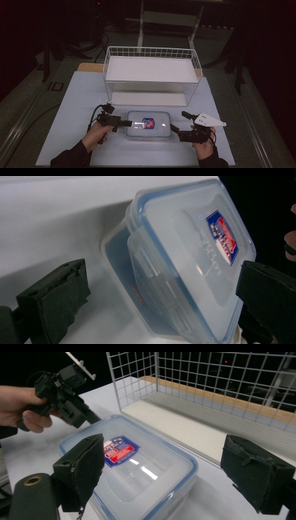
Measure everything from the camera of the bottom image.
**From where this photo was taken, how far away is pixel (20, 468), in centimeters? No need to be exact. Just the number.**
29

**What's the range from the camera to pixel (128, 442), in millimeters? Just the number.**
224

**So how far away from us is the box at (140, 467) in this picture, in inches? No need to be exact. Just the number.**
7

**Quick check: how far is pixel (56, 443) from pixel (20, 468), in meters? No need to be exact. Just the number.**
0.08

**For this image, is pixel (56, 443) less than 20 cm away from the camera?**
no

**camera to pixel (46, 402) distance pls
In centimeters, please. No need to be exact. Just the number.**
28

